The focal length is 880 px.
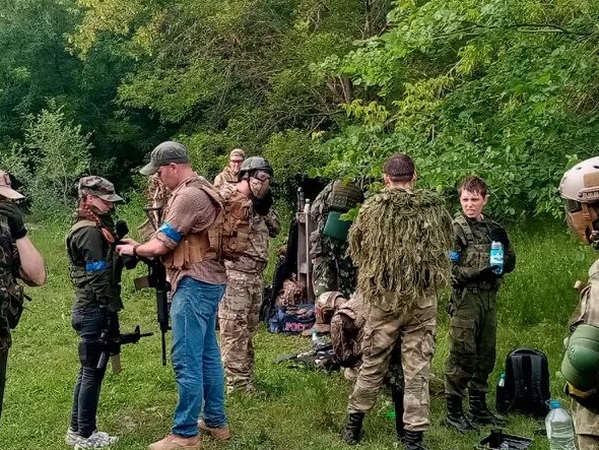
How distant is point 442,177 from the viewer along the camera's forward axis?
7.43 meters

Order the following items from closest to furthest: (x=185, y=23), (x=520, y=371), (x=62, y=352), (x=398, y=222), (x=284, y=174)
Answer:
1. (x=398, y=222)
2. (x=520, y=371)
3. (x=62, y=352)
4. (x=284, y=174)
5. (x=185, y=23)

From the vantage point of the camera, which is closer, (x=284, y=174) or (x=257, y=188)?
(x=257, y=188)

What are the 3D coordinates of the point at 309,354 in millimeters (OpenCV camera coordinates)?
(95, 1280, 8696)

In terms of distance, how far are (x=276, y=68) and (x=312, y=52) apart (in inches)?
75.8

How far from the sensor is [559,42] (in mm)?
7812

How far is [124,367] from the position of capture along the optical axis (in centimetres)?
872

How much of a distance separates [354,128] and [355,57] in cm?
84

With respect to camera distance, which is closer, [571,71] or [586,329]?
[586,329]

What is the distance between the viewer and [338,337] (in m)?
7.18

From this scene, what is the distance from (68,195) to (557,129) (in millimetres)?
12330

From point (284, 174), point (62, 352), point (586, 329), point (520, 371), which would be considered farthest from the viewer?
point (284, 174)

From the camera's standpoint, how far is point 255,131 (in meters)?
15.5

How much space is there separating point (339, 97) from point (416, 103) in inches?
166

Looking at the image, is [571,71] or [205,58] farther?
[205,58]

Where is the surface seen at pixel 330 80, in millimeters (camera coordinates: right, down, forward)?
(524, -2450, 14933)

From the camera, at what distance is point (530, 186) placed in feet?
24.4

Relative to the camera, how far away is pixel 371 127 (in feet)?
28.7

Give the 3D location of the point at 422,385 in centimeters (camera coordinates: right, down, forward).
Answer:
(85, 111, 605)

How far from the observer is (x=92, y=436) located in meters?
6.34

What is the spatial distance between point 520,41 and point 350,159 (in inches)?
72.9

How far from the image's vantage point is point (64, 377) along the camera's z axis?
831 centimetres

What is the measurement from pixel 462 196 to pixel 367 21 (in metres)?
7.39
